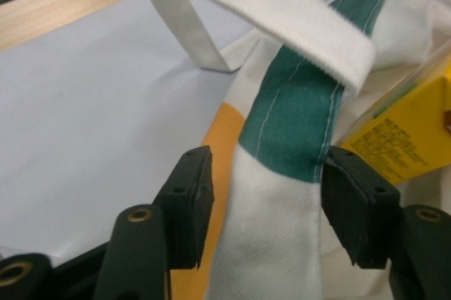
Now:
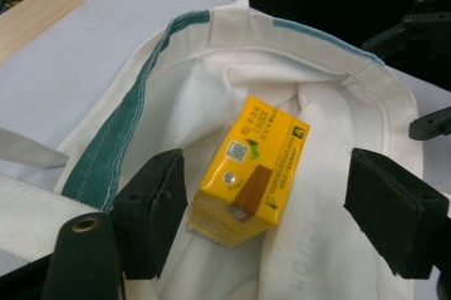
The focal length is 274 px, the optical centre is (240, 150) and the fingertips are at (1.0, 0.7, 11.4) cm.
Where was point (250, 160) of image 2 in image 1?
out of view
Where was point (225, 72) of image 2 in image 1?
[430, 7]
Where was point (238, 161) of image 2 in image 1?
out of view
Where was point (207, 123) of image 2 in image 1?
[396, 53]
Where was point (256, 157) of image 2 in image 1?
out of view
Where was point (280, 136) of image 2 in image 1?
out of view
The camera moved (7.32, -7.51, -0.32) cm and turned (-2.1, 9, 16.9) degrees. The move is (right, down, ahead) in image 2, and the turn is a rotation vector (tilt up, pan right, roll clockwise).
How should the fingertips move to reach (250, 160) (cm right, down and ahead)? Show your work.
In image 1: out of view, so can't triangulate
Depth ≈ 13.9 cm
Right of the camera = (x - centre x) * depth / focal length = (250 - 240) * 13.9 / 274 = 0.5 cm
Down from the camera = (y - centre y) * depth / focal length = (160 - 150) * 13.9 / 274 = 0.5 cm
Offset = (right, down, depth) - fingertips = (0.5, 0.5, 13.9) - (1.0, 0.7, 11.4) = (-0.5, -0.2, 2.5) cm
Between the fingers? no
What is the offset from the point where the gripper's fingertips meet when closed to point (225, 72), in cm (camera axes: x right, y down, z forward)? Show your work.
In image 1: (430, 7)
Lens distortion: small
Corrected for the turn = (430, 7) rotated by (2.1, -9, -16.9) degrees = (329, -35)
Parallax in y = -35 - 72 = -107 px
Pixels from centre = -35 - 150 = -185 px
Depth = (focal length * move down - pixels from centre * move ahead) / parallax = (274 * (-7.51) - (-185) * (-0.32)) / (-107) = (-2057.74 - 59.2) / (-107) = -2116.94 / (-107) = 19.8 cm
Right of the camera = (x - centre x) * depth / focal length = (225 - 240) * 19.8 / 274 = -1.1 cm
Down from the camera = (y - centre y) * depth / focal length = (72 - 150) * 19.8 / 274 = -5.6 cm
Offset = (right, down, depth) - fingertips = (-1.1, -5.6, 19.8) - (1.0, 0.7, 11.4) = (-2.1, -6.3, 8.4) cm
Between the fingers? no
